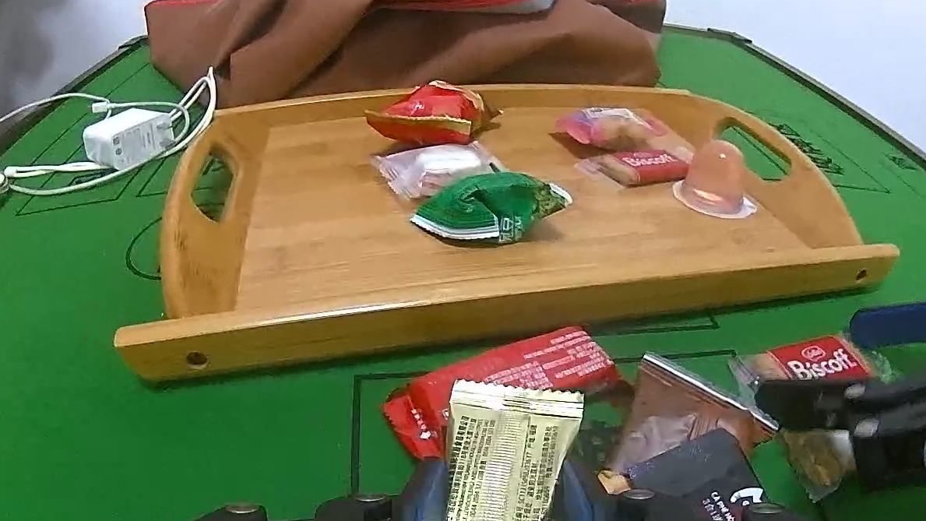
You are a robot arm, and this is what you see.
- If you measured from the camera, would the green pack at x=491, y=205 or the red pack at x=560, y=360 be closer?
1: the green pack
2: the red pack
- 2
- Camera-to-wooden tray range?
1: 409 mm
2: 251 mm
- 2
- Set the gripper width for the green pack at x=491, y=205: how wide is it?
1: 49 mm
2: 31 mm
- 2
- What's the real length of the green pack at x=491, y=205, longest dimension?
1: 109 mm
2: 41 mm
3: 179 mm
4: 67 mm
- 4
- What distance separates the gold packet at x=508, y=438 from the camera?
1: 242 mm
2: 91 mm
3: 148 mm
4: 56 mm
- 3
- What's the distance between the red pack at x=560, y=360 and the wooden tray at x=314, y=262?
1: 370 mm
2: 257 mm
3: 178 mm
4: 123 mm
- 4
